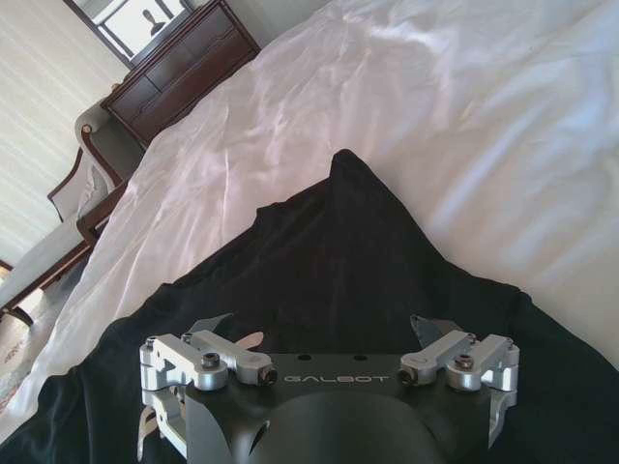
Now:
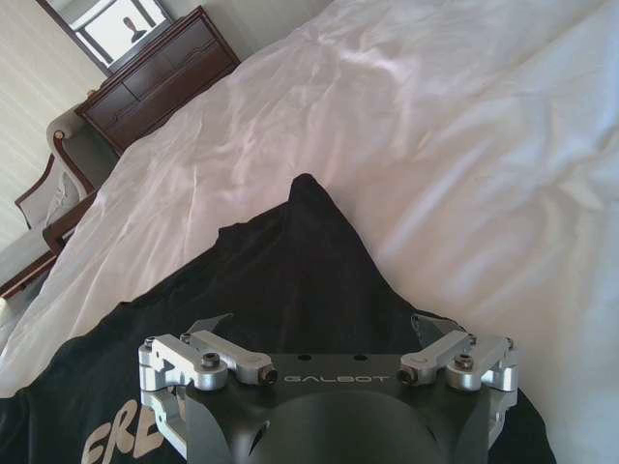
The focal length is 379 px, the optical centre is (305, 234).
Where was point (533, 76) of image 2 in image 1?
[589, 35]
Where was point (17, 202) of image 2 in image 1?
[50, 196]
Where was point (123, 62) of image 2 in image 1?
[144, 55]
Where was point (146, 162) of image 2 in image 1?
[174, 151]
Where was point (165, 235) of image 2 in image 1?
[202, 218]
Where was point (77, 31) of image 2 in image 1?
[99, 25]
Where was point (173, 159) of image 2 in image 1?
[202, 146]
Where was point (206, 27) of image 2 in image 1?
[225, 14]
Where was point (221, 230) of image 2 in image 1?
[259, 210]
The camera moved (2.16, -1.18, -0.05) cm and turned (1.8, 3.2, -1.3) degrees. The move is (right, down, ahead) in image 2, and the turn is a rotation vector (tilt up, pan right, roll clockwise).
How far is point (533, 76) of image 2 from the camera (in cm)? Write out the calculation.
In image 1: (589, 35)
Lens distortion: small
Without the rotation = (589, 35) rotated by (-1.8, -3.2, 1.3) degrees = (557, 63)
Shift in x = 557 - 533 = 24 px
Pixels from centre = 557 - 305 = 252 px
Depth = (focal length * move right - pixels from centre * move ahead) / shift = (379 * 2.16 - 252 * (-0.05)) / 24 = (818.64 - (-12.6)) / 24 = 831.24 / 24 = 34.6 cm
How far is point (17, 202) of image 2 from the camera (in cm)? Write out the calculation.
In image 1: (50, 196)
Lens distortion: small
Without the rotation = (50, 196) rotated by (-1.8, -3.2, 1.3) degrees = (20, 200)
Shift in x = 20 - 17 = 3 px, too small to triangulate
Depth by eye ~ 304.5 cm
